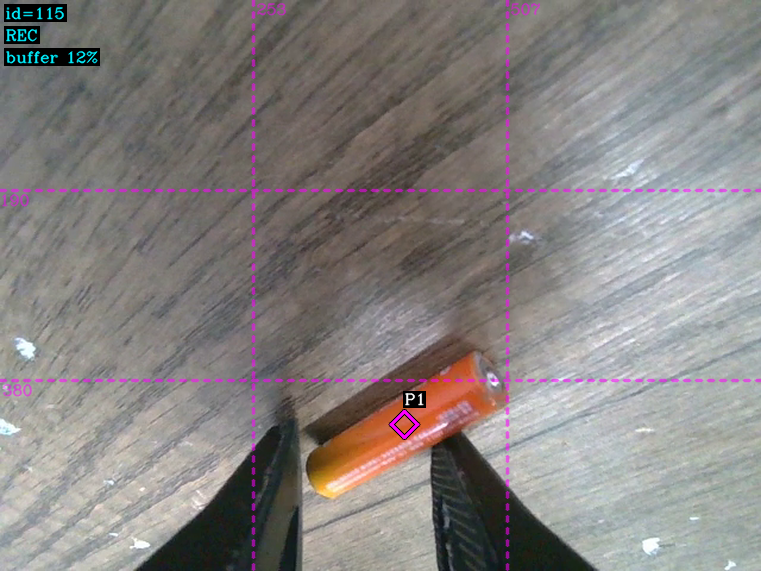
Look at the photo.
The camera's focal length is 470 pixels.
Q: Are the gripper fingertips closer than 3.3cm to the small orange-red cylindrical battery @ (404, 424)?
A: Yep.
